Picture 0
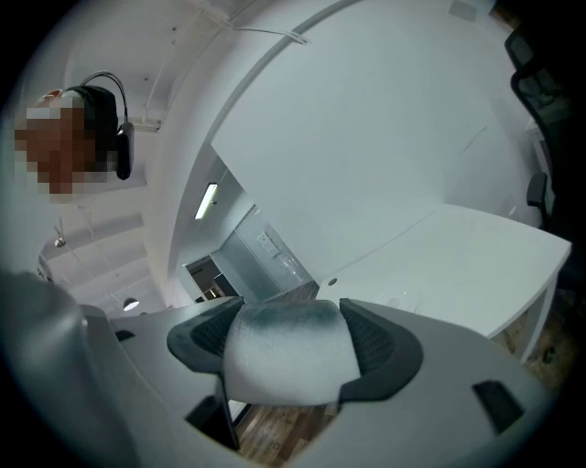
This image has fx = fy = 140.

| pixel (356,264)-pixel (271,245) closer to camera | pixel (356,264) |
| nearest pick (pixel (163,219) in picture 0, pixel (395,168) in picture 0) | pixel (395,168) in picture 0 |
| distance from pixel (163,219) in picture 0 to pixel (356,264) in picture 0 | 261 cm |
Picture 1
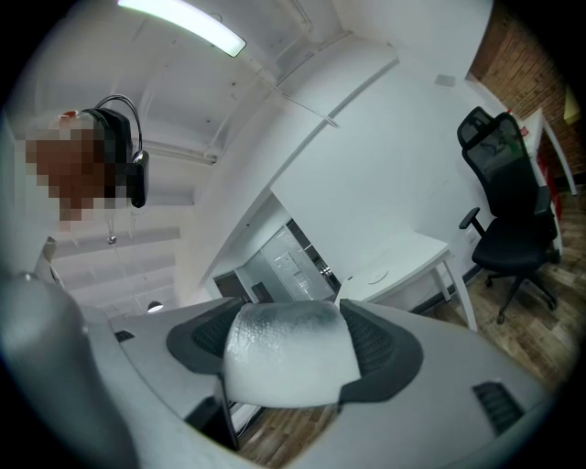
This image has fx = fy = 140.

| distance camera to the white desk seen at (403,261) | 74 cm |
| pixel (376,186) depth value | 111 cm |
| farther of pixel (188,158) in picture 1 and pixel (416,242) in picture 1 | pixel (188,158) in picture 1 |
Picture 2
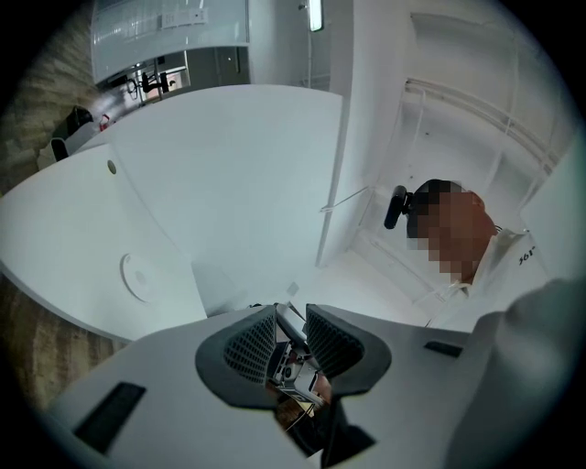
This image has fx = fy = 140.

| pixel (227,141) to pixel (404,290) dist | 322 cm |
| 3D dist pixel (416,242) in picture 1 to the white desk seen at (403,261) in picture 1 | 22 cm |
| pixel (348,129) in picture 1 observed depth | 114 cm |
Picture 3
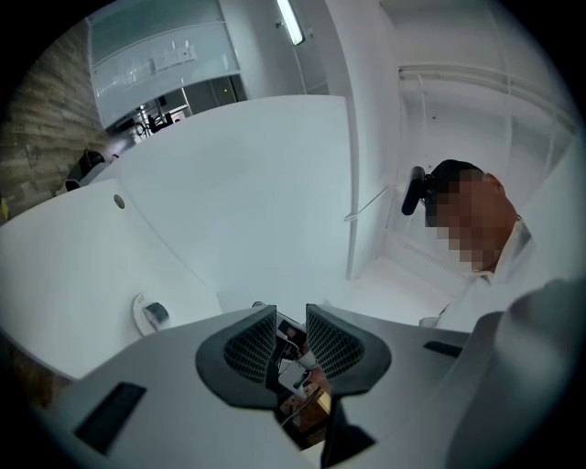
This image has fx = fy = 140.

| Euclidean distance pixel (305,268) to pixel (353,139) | 118 cm |
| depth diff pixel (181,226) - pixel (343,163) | -45 cm |
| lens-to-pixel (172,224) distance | 51 cm |
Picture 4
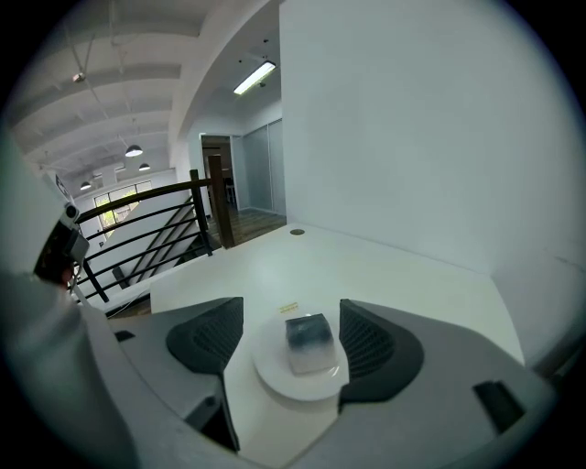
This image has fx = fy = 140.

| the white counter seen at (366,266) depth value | 33 cm |
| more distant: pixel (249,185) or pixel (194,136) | pixel (249,185) |
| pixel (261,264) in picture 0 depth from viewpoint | 406 cm |
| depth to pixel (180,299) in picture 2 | 46 cm |
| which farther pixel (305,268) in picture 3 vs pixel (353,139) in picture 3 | pixel (305,268) in picture 3 |
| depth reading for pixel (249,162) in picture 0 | 86 cm |
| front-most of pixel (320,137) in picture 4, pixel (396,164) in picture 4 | pixel (396,164) in picture 4 |
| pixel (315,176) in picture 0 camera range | 71 cm |
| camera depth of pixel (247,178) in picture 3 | 65 cm |
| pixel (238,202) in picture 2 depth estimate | 82 cm |
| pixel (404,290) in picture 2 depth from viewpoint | 208 cm |
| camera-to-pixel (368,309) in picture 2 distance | 199 cm |
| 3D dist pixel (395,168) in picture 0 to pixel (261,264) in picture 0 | 400 cm |
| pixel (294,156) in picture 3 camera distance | 74 cm |
